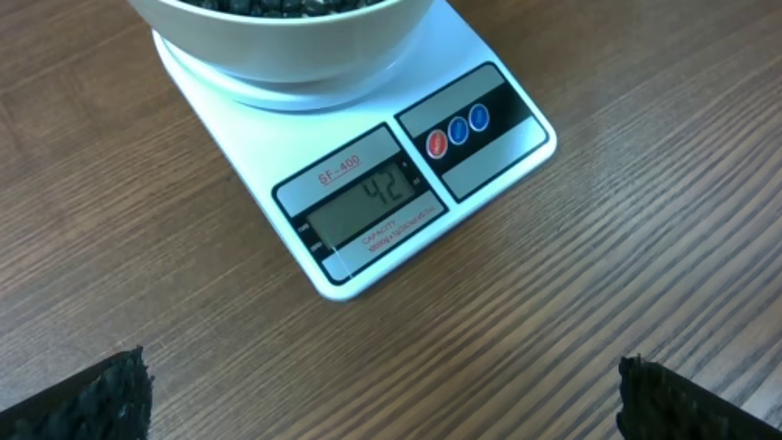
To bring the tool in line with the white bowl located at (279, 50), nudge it left.
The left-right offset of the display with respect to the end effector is 7mm left.
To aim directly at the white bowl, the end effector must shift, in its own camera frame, up.
